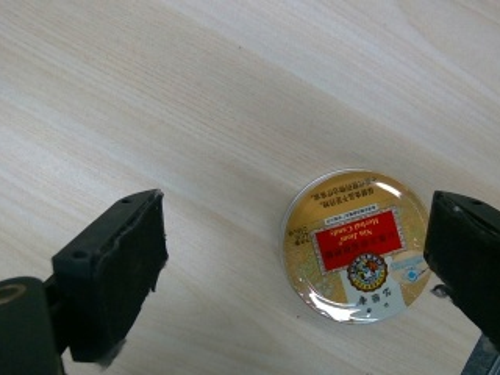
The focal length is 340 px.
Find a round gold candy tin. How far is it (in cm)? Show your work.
Location: (353, 228)
Opposite edges: (357, 171), (357, 322)
Size in pixels = 322 - 171 = 151 px
Actual size ≈ 6.9 cm
Distance from the camera = focal length * actual size / size in pixels = 340 * 6.9 / 151 = 15.5 cm
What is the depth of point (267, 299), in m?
0.175
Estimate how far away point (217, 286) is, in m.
0.174
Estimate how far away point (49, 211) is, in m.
0.170
